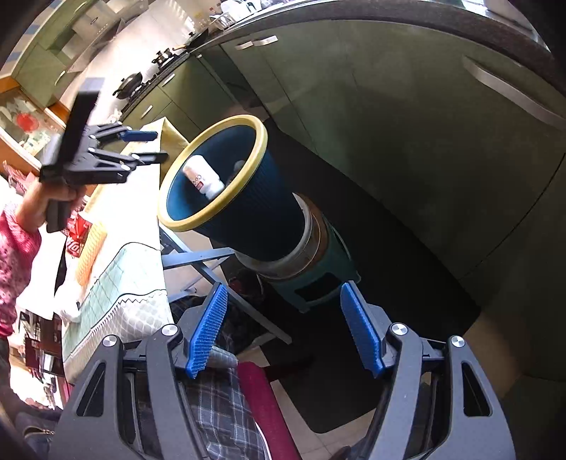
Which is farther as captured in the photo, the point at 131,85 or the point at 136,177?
the point at 131,85

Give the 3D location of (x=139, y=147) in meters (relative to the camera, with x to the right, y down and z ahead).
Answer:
(-0.375, -0.228, 0.456)

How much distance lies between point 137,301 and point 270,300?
73.4 cm

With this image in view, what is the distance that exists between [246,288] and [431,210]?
2.292ft

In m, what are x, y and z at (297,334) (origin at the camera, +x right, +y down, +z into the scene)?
(0.064, 0.395, 0.785)

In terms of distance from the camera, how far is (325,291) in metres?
0.65

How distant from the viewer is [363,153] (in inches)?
24.39

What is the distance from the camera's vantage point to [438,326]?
21.68 inches

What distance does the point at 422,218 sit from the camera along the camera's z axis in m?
0.56

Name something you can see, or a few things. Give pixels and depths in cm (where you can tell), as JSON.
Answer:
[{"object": "teal stool", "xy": [318, 283], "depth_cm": 58.3}, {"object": "pink sleeve", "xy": [14, 255]}, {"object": "bin", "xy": [255, 209], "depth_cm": 30.6}, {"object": "patterned cloth", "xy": [124, 283], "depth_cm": 22.1}, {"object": "white bottle", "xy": [203, 177], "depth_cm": 35.7}]

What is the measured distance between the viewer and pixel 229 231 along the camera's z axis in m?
0.32

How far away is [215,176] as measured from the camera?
14.36 inches

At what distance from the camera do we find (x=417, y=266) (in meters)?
0.67

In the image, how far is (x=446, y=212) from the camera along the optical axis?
1.375 feet

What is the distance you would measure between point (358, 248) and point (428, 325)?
0.40 m

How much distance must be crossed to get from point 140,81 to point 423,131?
7.212 ft

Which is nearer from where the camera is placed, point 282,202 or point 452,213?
point 282,202

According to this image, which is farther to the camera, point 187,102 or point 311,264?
point 187,102
